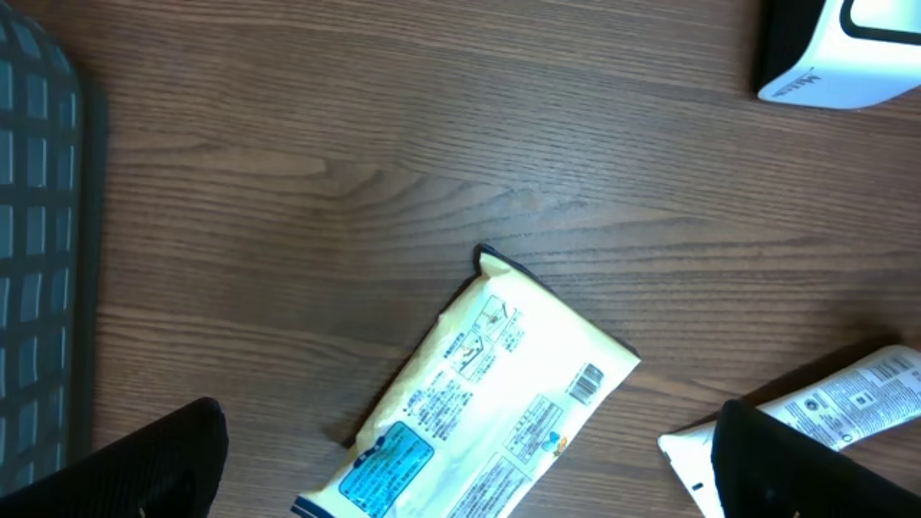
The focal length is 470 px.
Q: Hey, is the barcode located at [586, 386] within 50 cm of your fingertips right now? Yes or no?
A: yes
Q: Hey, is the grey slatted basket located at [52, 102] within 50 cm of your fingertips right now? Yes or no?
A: yes
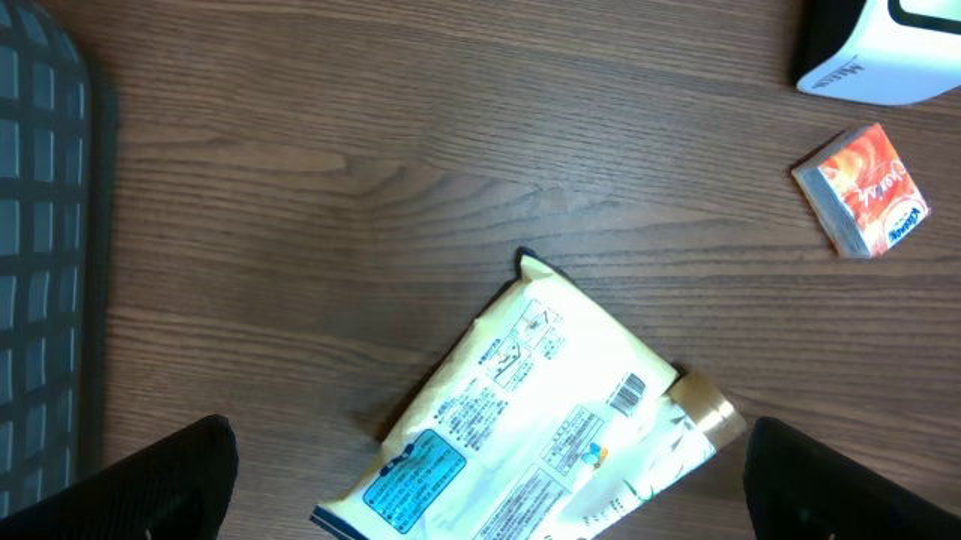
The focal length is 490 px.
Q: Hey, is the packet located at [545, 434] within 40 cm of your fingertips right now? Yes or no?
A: yes
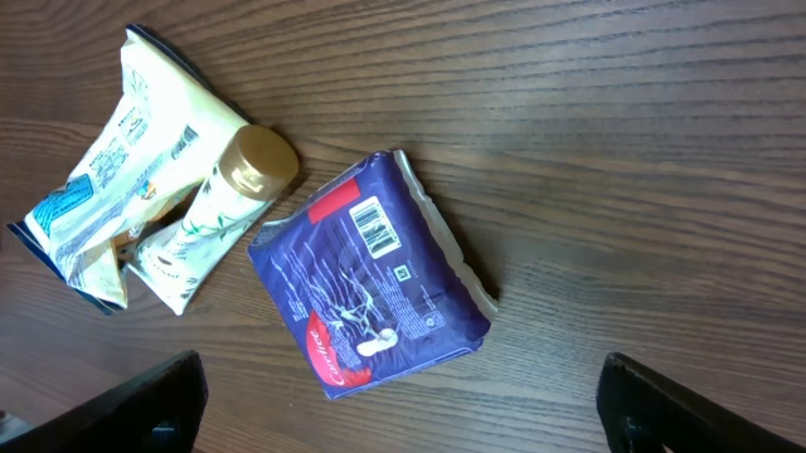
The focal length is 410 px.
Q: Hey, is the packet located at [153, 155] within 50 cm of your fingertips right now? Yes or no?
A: yes
